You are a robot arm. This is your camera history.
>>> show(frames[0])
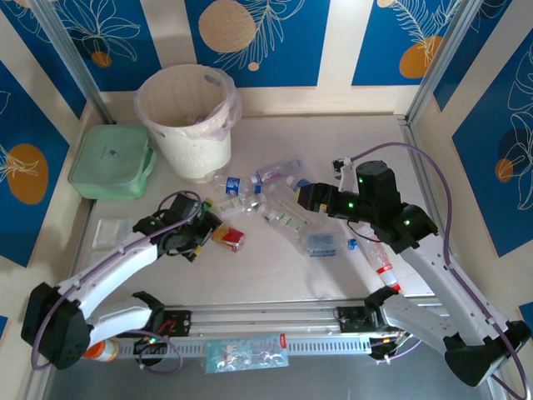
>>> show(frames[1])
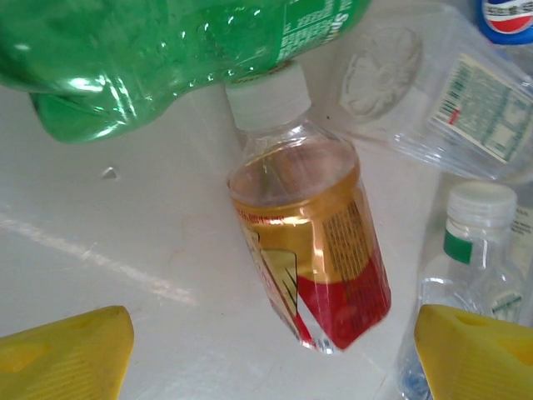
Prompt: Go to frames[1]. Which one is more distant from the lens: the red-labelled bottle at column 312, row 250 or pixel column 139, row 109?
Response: The red-labelled bottle at column 312, row 250.

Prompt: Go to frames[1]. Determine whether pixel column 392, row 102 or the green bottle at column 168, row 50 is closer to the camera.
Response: The green bottle at column 168, row 50.

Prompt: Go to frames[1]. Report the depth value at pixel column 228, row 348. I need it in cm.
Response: 20.3 cm.

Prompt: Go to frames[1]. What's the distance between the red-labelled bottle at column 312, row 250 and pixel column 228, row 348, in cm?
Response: 11.3 cm.

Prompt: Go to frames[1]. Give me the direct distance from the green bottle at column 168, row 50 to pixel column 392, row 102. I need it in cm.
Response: 9.1 cm.

